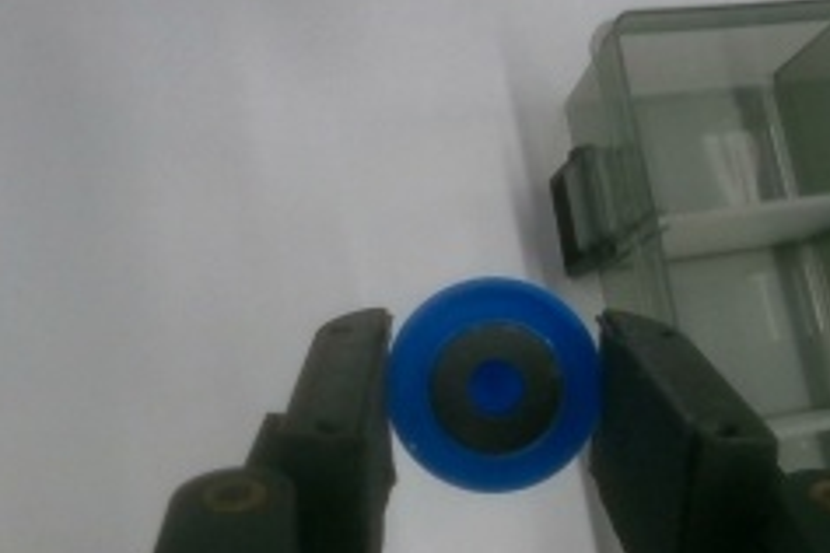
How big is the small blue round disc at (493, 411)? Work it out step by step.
Real size ≈ 2.5 cm
Edges: (493, 278), (493, 491)
Size in the image = 491 − 278 = 213 px
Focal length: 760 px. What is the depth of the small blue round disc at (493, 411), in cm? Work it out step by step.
Depth = focal length × real size / size in the image = 760 × 2.5 / 213 = 8.9 cm
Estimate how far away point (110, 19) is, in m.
0.197
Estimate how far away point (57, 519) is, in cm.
17.5
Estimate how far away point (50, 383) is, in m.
0.180
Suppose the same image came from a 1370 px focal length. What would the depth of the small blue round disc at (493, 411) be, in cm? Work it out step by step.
Depth = focal length × real size / size in the image = 1370 × 2.5 / 213 = 16.1 cm
